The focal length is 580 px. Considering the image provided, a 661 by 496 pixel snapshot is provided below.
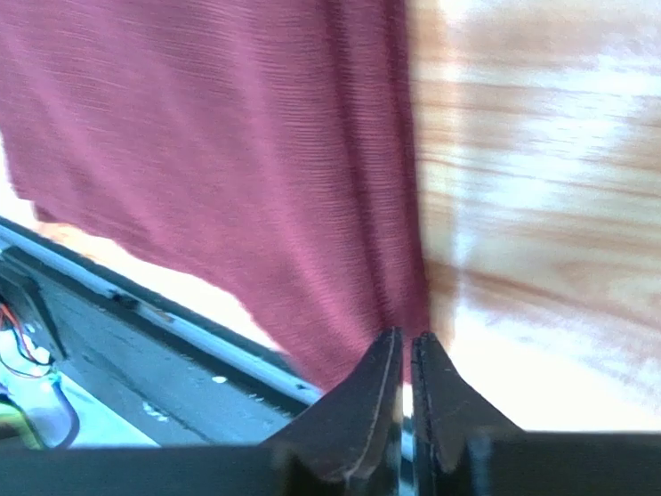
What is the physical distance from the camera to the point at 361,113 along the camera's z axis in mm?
136

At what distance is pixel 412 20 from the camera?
11.9 cm

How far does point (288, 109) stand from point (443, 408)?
87 mm

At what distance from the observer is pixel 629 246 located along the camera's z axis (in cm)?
10.7

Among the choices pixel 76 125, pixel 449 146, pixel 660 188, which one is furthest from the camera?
pixel 76 125

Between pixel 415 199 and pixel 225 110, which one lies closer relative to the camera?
pixel 415 199

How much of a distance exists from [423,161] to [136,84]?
11.2 centimetres

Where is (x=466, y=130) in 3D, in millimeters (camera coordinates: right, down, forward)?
(30, -25, 122)

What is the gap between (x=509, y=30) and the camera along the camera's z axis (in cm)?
10.5

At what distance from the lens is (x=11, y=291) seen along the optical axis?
1.493ft

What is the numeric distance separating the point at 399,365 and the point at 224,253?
4.24 inches

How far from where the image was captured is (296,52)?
0.137 m

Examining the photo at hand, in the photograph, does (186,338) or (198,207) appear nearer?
(198,207)

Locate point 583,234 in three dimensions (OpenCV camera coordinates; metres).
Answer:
(0.052, -0.003, 0.113)

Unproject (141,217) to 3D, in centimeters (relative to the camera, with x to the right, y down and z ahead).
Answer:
(-7.5, -1.2, 24.6)

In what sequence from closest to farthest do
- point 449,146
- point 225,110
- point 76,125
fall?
point 449,146 → point 225,110 → point 76,125

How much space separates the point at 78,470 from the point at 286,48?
0.390 feet

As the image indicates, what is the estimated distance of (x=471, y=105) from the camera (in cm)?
11.8

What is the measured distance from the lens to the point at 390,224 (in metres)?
0.147

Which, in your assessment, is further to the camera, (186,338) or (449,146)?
(186,338)

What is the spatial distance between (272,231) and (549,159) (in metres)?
0.097

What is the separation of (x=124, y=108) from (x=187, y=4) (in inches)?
2.59

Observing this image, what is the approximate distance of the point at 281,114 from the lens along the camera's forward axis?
0.488 feet
